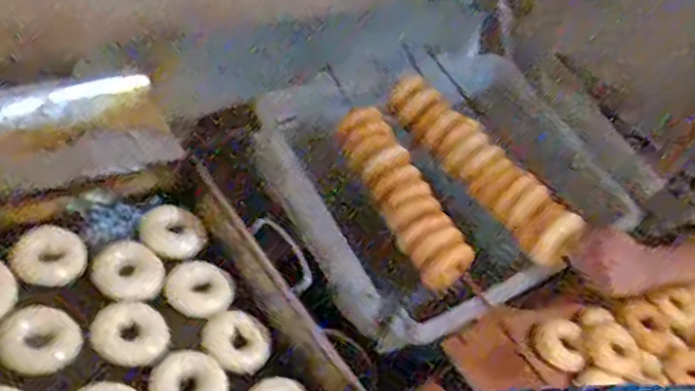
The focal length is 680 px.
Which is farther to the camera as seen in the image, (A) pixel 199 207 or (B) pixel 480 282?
(B) pixel 480 282

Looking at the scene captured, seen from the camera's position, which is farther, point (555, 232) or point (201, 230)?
point (555, 232)

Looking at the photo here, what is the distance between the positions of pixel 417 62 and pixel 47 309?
0.64 meters

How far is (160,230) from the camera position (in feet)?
3.38

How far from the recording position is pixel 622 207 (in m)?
1.07

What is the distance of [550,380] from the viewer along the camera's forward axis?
1.09m

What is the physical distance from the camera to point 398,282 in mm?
1142

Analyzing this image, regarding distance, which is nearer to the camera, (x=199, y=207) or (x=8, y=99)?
(x=8, y=99)

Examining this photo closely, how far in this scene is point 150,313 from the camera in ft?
3.00

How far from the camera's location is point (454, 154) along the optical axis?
3.874 feet

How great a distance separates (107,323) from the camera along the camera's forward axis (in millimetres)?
896

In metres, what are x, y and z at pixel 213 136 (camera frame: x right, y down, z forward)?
(-0.206, -0.091, 1.043)

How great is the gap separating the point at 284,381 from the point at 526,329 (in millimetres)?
410

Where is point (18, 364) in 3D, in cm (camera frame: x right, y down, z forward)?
(-40.0, 20.5, 82.2)

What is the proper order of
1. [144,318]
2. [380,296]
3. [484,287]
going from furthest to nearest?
[484,287]
[380,296]
[144,318]

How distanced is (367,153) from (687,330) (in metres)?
0.64

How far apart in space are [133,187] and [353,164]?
0.35 meters

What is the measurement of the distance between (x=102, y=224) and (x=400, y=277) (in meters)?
0.48

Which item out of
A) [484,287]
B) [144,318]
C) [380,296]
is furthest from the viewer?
[484,287]

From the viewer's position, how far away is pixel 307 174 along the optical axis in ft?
3.66

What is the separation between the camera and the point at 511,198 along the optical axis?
1.18 metres

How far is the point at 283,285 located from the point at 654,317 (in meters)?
0.67

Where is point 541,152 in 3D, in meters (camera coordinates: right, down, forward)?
(0.320, -0.070, 1.118)
